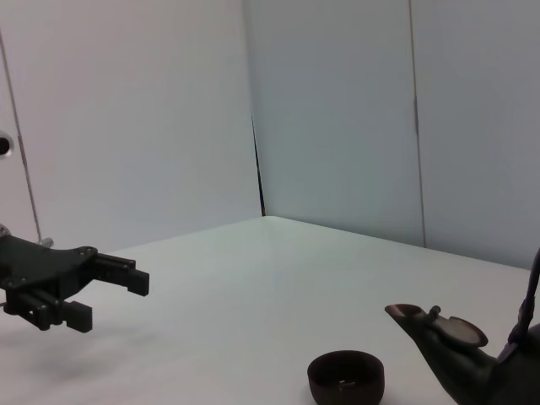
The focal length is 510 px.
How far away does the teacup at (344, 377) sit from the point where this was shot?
About 0.372 m
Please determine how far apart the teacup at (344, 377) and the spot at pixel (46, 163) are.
About 0.599 m
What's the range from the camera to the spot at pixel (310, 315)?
About 0.512 m
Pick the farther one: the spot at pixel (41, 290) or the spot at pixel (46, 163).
The spot at pixel (46, 163)
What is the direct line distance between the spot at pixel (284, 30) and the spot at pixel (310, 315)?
About 0.533 m
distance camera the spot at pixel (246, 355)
About 0.443 m
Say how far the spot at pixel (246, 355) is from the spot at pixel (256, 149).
About 0.608 m
